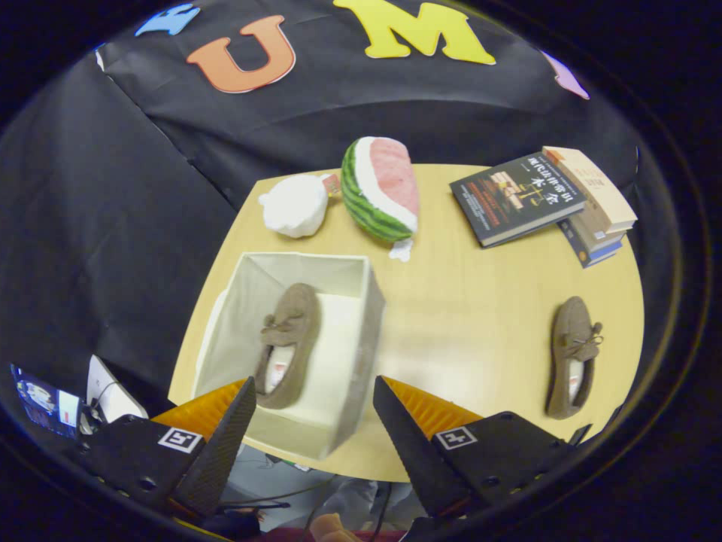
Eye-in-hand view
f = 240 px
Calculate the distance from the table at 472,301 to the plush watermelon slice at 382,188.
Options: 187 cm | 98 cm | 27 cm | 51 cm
27 cm
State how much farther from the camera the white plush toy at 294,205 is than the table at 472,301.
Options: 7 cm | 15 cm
7 cm
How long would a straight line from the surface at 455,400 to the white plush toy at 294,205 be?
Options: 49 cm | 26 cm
49 cm
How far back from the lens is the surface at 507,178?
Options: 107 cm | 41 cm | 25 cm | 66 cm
41 cm
